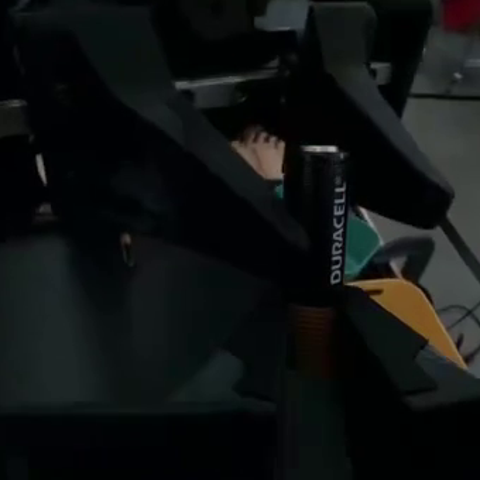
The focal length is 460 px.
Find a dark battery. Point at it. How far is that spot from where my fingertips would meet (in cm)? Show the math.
Where the fingertips would meet: at (301, 304), depth ≈ 10.9 cm
Dark battery: at (315, 161), depth ≈ 9.5 cm
Ahead = object depth − fingertip depth = 9.5 − 10.9 = -1.4 cm
Right of the fingertips ≈ 0.1 cm
Down from the fingertips ≈ -3.2 cm
Distance = √(ahead² + right² + down²) = √((-1.4)² + 0.1² + (-3.2)²) = 3.5 cm
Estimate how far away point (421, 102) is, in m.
3.090
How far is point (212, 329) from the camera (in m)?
0.509
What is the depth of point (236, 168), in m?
0.099
